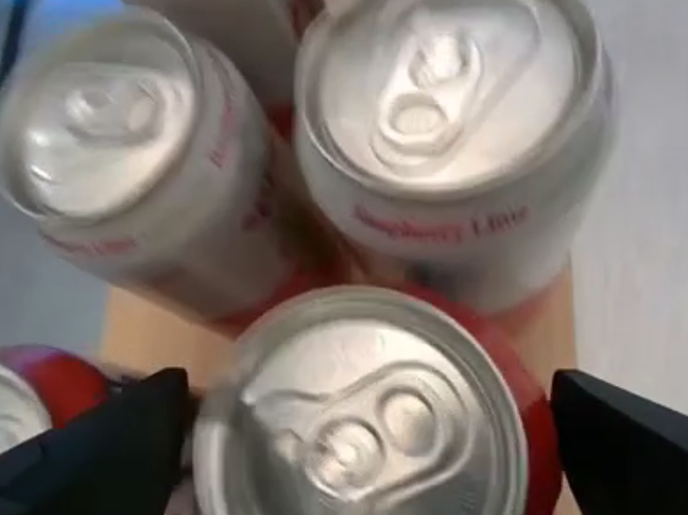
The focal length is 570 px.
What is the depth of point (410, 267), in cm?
12.1
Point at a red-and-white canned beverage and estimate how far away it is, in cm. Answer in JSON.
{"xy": [136, 154], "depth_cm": 12.3}
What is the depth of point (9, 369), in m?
0.12
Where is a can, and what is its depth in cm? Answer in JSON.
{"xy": [380, 468], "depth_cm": 9.0}
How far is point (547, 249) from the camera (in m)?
0.13
